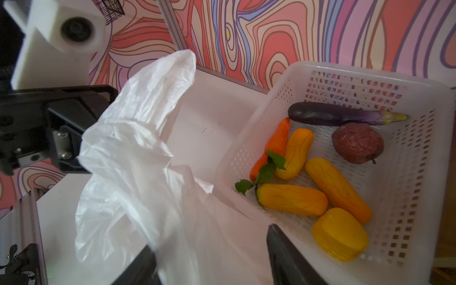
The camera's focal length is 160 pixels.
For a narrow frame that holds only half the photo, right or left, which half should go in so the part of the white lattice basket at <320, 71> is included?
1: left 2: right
2

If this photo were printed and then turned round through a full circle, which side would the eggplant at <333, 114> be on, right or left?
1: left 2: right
2

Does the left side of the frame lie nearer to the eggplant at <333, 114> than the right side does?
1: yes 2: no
2

